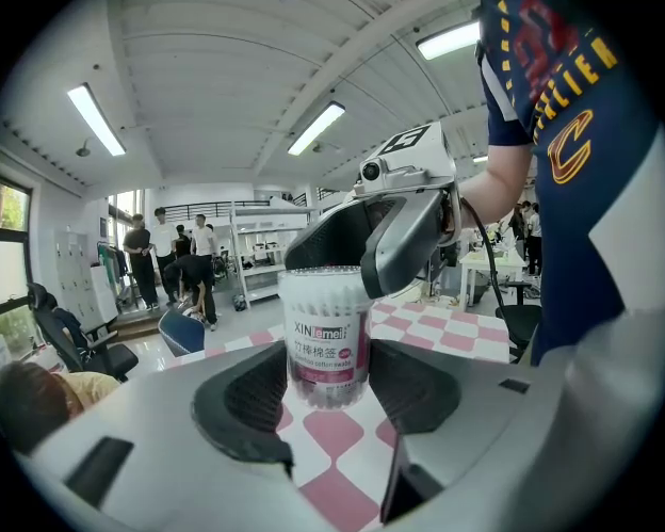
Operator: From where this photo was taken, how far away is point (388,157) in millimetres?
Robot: Roughly 139 millimeters
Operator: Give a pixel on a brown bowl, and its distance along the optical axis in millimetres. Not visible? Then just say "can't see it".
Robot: can't see it
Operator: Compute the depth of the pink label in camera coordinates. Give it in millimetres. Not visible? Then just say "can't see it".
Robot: Roughly 72 millimeters
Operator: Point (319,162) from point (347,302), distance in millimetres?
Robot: Roughly 4327 millimeters
